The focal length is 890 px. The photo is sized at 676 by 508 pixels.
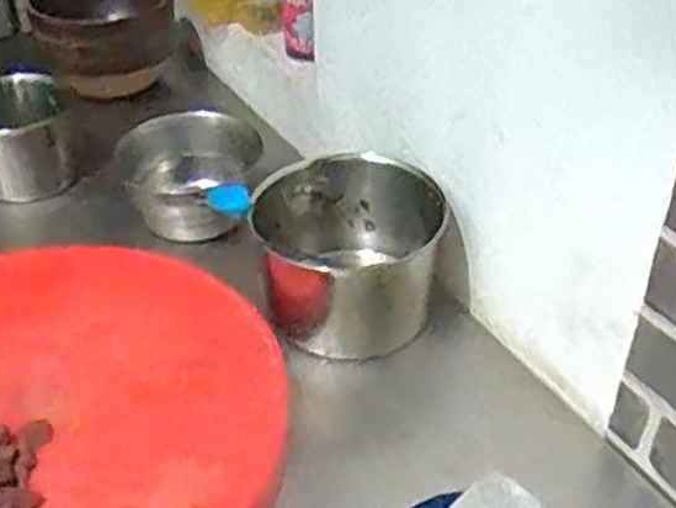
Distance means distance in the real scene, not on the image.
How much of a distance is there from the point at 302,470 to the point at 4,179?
510mm

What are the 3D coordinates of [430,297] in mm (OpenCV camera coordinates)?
(83, 39, 798)

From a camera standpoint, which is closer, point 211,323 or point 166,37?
point 211,323

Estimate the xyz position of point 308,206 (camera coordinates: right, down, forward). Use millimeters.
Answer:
(-29, -46, 863)

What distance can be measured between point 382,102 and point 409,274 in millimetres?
188

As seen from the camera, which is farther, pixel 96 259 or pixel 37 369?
pixel 96 259

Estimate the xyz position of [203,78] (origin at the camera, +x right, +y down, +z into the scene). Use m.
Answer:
(-0.174, -0.228, 1.156)

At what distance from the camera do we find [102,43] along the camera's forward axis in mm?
1067

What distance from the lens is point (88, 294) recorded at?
2.590ft

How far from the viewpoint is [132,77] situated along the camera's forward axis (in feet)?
3.666

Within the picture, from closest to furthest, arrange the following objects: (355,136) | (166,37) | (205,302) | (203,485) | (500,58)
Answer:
(203,485), (500,58), (205,302), (355,136), (166,37)

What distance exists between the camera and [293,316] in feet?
2.540

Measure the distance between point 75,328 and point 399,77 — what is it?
0.363m

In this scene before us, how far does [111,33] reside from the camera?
106.5 cm

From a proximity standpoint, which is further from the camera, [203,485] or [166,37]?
[166,37]

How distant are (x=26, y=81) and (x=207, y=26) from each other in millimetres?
226

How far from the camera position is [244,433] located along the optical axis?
658 mm

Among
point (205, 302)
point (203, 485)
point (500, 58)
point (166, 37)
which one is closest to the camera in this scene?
point (203, 485)

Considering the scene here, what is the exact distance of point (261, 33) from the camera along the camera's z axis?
1049 mm

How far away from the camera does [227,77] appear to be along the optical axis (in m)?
1.131

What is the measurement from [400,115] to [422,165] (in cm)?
5.5

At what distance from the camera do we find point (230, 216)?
2.862 feet

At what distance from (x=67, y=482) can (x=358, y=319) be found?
0.273m
